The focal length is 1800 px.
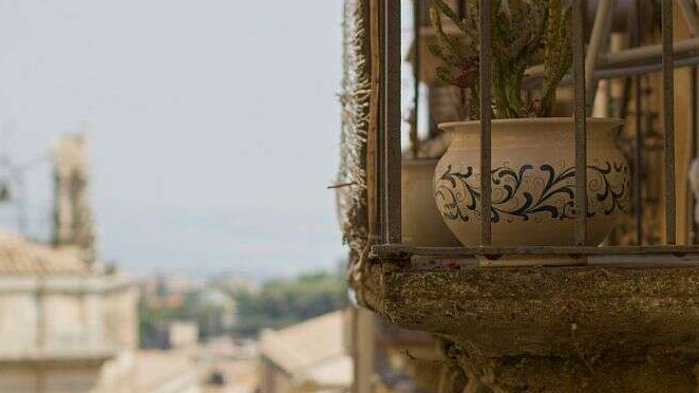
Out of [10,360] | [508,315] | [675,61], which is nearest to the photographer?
[508,315]

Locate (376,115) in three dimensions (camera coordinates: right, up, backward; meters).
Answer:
(0.05, 0.16, -3.57)

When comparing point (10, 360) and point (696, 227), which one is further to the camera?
point (10, 360)

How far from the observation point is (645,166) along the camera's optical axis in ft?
21.7

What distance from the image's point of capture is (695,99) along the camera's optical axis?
5.20 m

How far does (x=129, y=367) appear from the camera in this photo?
59.5m

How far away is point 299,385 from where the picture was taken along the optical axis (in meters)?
46.2

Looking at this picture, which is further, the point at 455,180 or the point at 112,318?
the point at 112,318

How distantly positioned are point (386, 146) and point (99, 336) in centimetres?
4547

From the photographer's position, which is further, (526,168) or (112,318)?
(112,318)

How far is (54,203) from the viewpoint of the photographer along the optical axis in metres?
55.7

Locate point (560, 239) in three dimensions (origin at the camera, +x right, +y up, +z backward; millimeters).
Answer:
(363, -74, -3095)

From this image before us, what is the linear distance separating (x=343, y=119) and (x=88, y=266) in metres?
46.5

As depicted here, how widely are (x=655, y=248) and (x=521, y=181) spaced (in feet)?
0.84

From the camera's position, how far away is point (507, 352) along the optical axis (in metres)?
3.15

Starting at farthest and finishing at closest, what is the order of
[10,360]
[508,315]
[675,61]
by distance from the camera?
[10,360] > [675,61] > [508,315]

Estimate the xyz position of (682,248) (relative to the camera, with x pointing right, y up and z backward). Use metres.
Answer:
(0.56, -0.09, -3.02)

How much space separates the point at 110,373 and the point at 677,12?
4624 centimetres

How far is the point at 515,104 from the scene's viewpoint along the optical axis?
3.32m

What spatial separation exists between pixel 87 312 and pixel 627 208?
45720 millimetres

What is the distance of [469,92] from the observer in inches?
155

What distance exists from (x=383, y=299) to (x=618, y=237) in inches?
151

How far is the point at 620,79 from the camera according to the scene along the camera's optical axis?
6.28 metres
